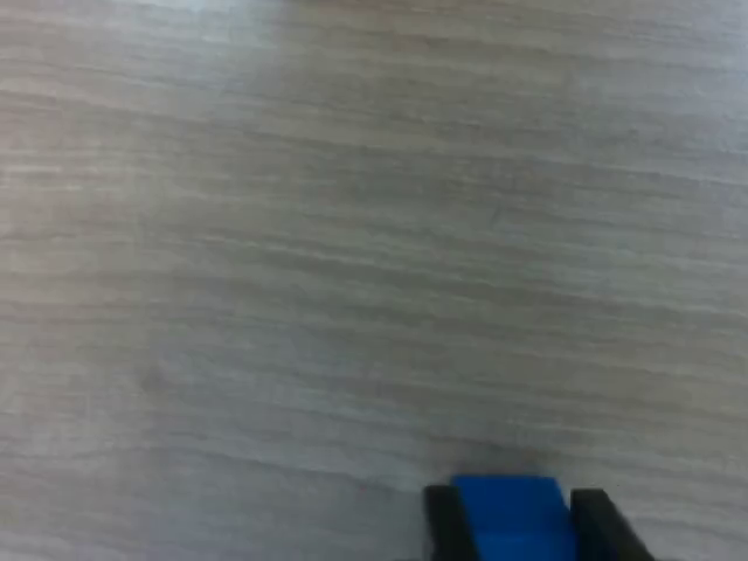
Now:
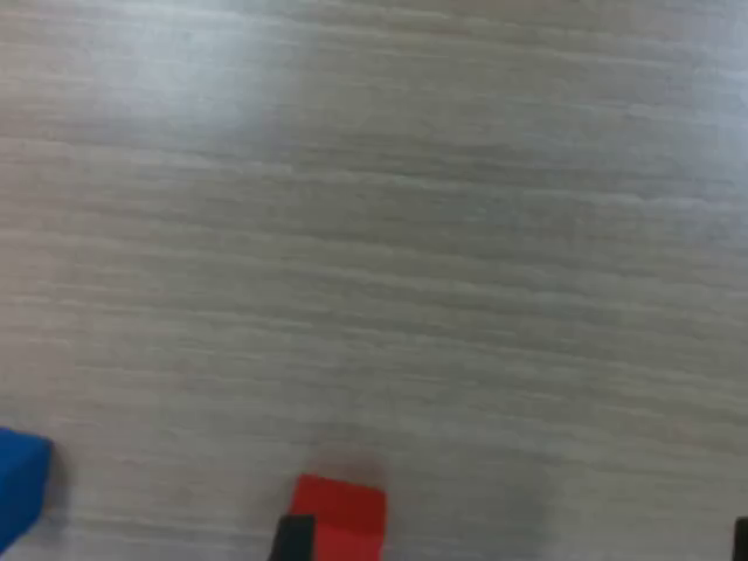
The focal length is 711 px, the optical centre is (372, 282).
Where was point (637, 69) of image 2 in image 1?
out of view
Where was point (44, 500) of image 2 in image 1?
out of view
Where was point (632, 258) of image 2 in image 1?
out of view
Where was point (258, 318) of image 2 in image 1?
out of view
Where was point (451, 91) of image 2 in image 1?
out of view
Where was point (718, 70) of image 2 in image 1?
out of view
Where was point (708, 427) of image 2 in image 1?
out of view
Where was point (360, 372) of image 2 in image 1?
out of view
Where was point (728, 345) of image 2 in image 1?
out of view
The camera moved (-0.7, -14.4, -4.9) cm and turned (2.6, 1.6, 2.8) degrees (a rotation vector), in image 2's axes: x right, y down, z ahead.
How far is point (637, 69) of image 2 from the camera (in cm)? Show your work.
Match in image 1: out of view, so can't triangulate
Depth by eye ≈ 18.2 cm
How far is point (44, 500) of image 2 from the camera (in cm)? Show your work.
Match in image 1: out of view, so can't triangulate
Depth by eye ≈ 20.7 cm
